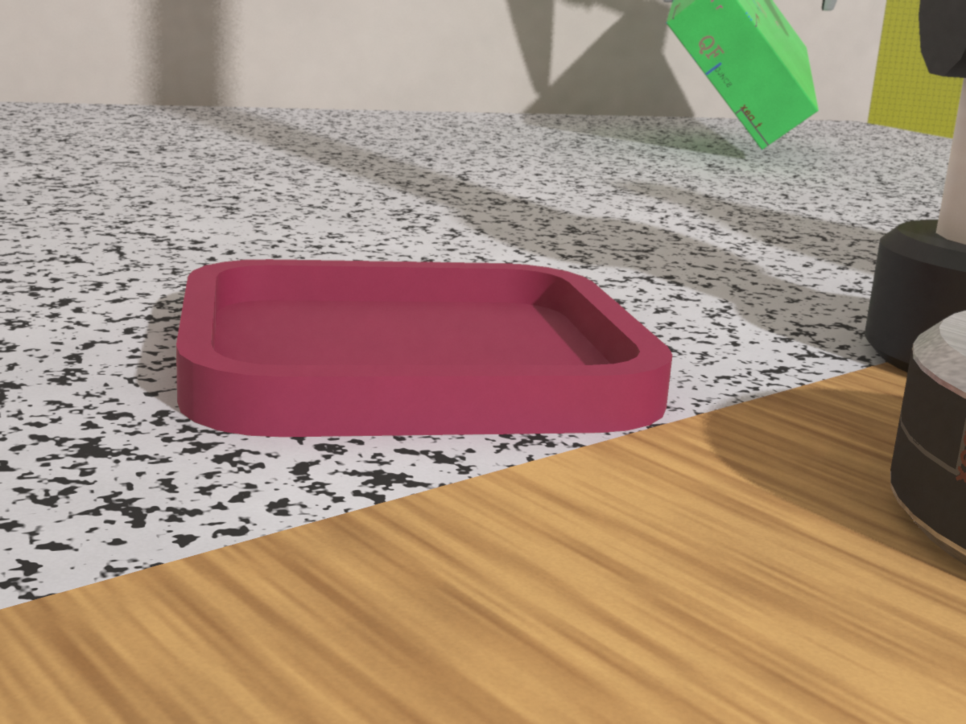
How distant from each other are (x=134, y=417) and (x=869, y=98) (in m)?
0.938

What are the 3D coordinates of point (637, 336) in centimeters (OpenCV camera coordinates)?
(3.7, -0.6, 28.6)

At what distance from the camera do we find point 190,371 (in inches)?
9.74

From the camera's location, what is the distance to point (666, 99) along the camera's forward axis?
3.204 feet

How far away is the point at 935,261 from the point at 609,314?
0.275 feet

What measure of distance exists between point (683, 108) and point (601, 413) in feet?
2.539

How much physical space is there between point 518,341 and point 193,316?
8.4 centimetres

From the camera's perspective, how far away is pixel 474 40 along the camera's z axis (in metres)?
0.900

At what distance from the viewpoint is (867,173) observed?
2.332 ft

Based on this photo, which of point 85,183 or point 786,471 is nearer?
point 786,471

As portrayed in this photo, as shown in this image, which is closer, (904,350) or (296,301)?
(904,350)

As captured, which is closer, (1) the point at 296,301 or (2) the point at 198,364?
(2) the point at 198,364

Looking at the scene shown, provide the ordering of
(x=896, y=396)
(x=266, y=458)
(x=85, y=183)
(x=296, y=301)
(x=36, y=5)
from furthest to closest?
(x=36, y=5), (x=85, y=183), (x=296, y=301), (x=896, y=396), (x=266, y=458)

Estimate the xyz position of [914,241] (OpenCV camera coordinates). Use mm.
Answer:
(113, -32, 311)

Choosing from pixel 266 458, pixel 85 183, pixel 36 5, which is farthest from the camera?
pixel 36 5

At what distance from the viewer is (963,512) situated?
20.0 cm

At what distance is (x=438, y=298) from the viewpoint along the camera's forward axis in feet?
1.134

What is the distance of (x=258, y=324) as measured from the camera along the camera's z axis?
31.2 centimetres

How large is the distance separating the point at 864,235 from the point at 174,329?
0.319m

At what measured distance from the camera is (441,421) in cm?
25.0

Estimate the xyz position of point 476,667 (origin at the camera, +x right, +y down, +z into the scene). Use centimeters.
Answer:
(-0.1, 4.3, 16.6)

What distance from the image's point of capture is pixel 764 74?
70.2 cm

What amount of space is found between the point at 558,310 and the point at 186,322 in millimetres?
115
